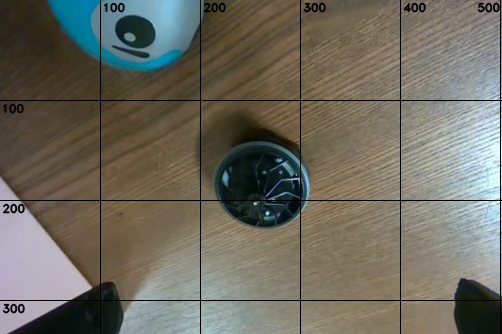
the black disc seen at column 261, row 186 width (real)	52mm
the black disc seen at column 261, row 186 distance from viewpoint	174mm
